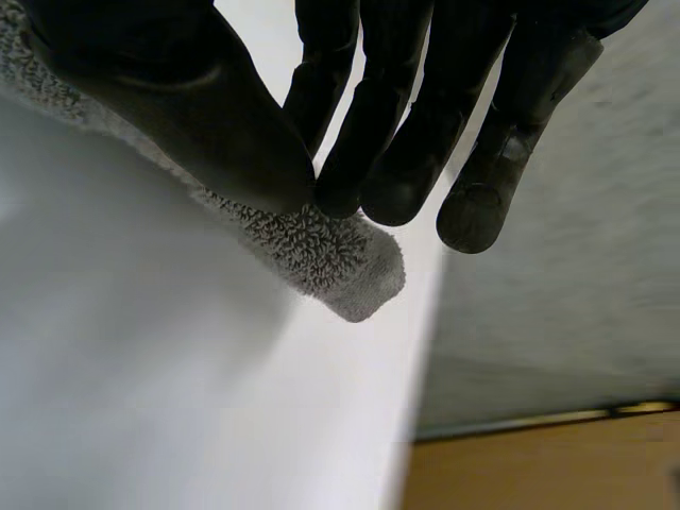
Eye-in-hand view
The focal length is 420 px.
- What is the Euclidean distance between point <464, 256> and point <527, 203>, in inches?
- 5.4in
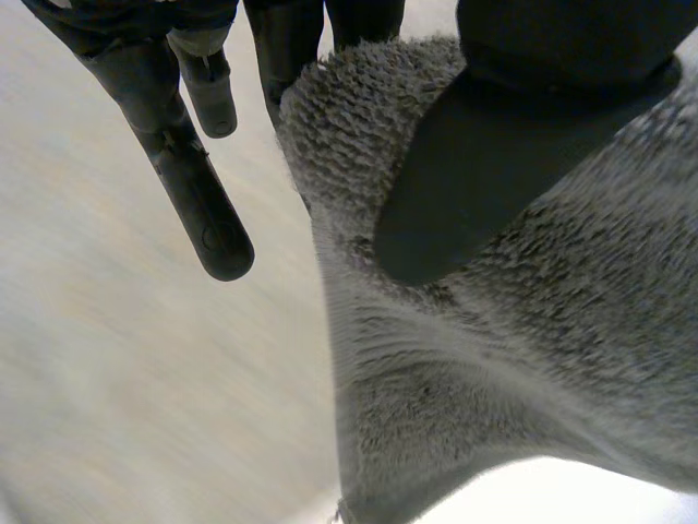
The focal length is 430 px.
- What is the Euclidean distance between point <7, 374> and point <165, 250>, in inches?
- 9.0in
